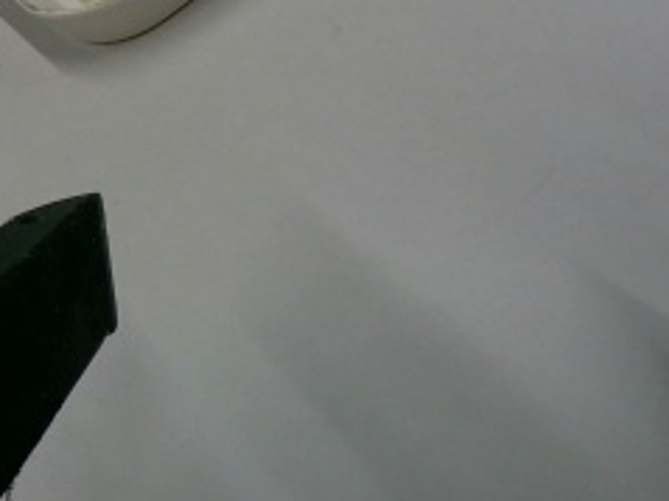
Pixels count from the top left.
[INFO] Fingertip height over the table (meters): 0.020
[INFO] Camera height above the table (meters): 0.113
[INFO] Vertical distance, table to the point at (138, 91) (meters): 0.000
